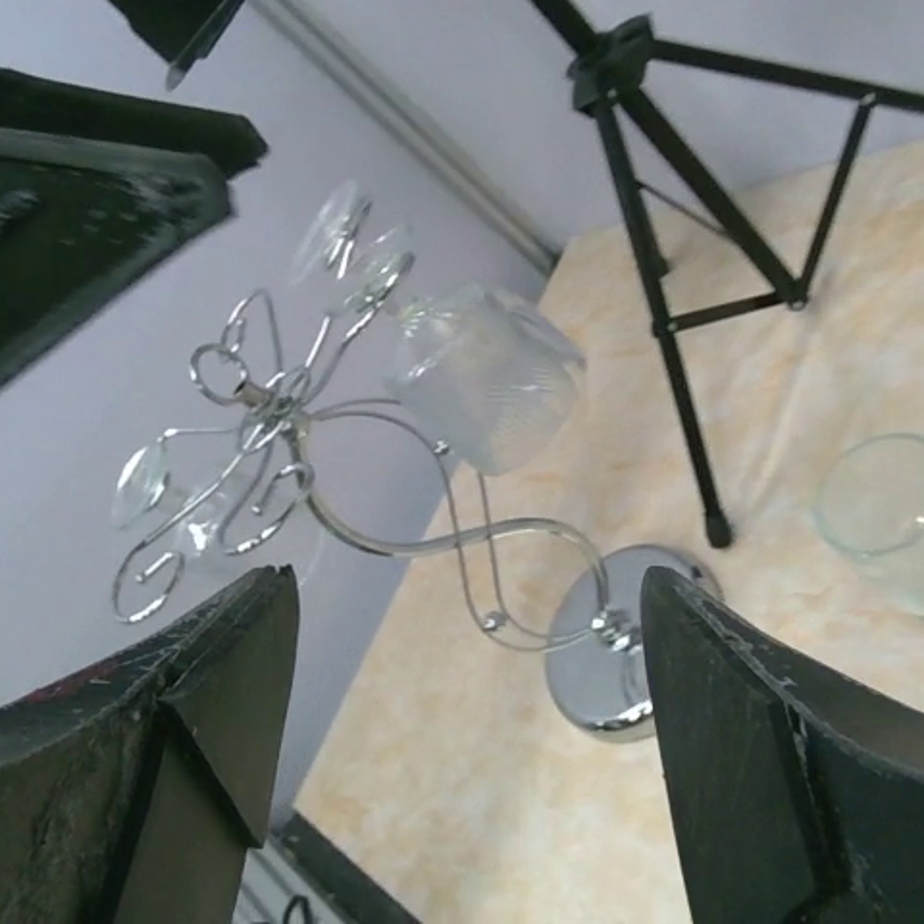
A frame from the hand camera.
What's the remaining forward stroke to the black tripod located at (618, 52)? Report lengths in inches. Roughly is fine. roughly 16 in
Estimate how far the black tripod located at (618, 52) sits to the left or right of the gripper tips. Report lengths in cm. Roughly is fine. right 8 cm
